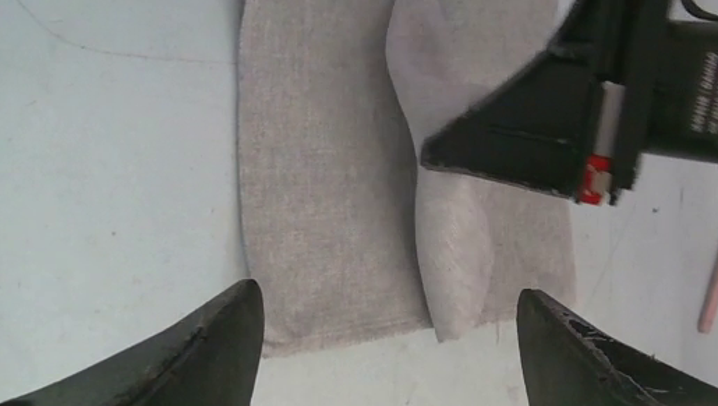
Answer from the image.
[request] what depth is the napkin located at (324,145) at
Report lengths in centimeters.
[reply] 35.1 cm
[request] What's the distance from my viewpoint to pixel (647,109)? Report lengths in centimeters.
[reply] 23.3 cm
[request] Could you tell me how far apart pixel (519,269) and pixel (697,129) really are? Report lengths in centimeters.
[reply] 21.5 cm
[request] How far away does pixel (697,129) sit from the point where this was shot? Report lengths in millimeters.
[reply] 231 mm
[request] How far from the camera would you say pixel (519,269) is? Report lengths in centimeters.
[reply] 43.1 cm
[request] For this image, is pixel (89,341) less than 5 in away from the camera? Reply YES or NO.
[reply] NO
